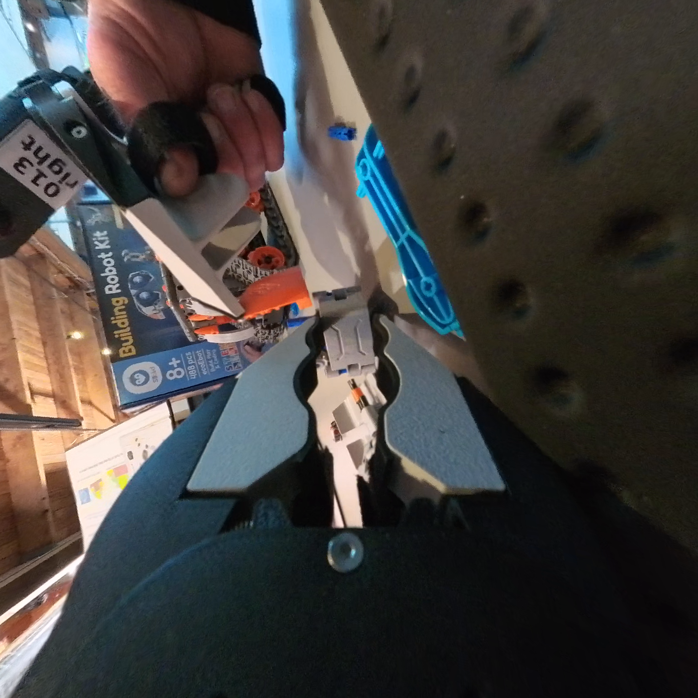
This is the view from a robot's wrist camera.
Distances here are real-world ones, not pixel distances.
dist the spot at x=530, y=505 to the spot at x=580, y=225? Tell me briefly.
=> Roughly 0.055 meters.
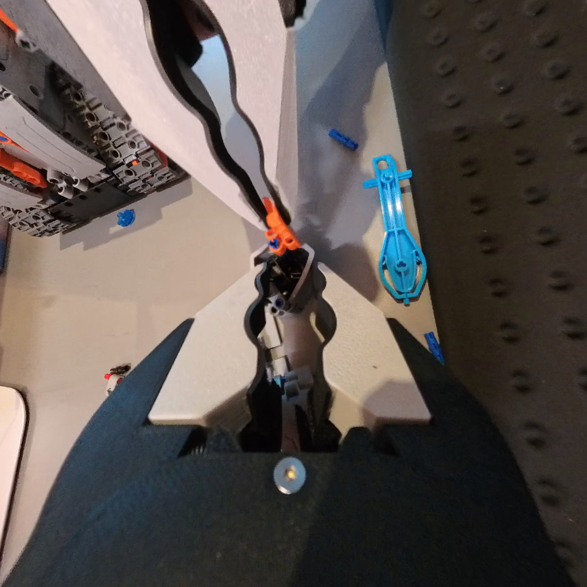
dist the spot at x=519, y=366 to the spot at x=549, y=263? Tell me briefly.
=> Roughly 0.050 meters.
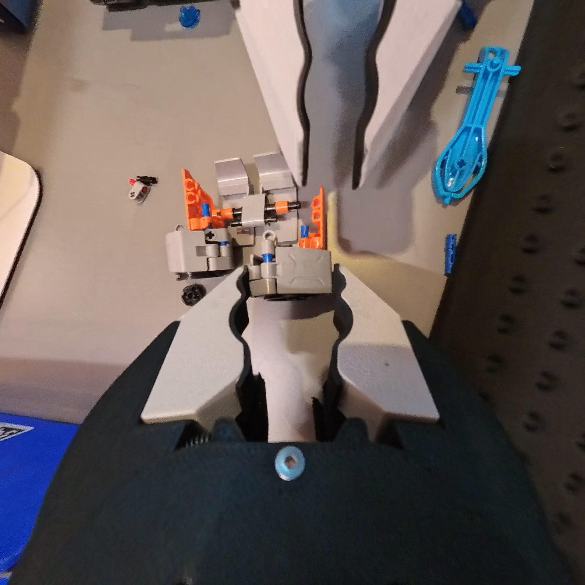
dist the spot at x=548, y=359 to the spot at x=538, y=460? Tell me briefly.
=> Roughly 0.051 meters.
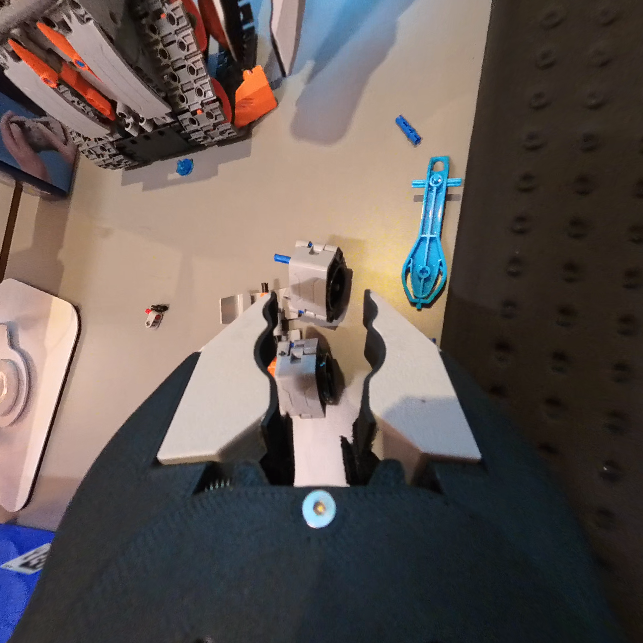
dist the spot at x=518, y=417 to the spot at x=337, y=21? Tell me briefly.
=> Roughly 0.305 meters.
